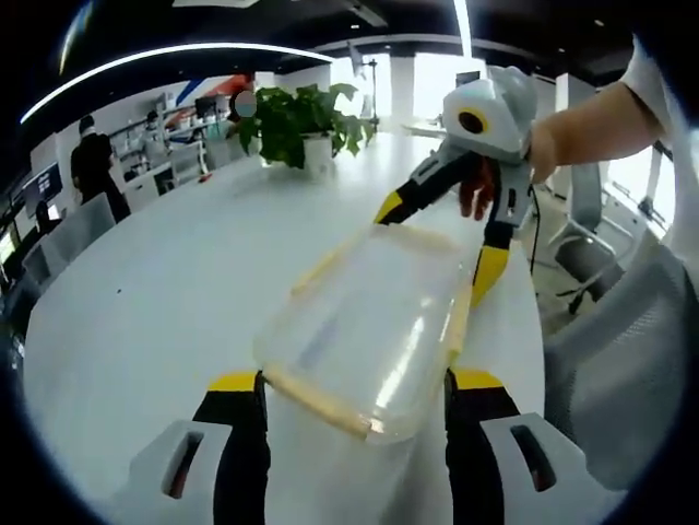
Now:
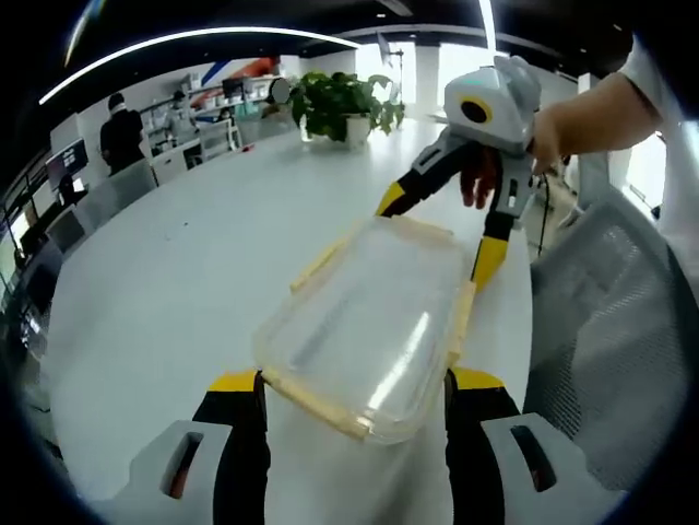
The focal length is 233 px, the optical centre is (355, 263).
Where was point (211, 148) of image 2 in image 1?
[184, 171]
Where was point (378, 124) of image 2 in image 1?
[344, 142]
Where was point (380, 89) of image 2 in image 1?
[346, 101]
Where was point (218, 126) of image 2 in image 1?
[190, 148]
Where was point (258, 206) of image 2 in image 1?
[187, 271]
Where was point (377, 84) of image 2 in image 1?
[341, 96]
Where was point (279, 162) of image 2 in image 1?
[228, 198]
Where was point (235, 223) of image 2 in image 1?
[160, 298]
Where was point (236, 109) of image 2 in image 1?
[209, 130]
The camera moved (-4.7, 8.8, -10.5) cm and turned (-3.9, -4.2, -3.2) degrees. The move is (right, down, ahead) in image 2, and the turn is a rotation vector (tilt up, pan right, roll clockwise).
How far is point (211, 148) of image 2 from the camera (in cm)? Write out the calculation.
Same point in image 1: (184, 171)
Lens distortion: too large to triangulate
Depth by eye ≈ 209.5 cm
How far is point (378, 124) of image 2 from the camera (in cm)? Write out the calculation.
Same point in image 1: (344, 142)
Lens distortion: too large to triangulate
Depth by eye ≈ 70.3 cm
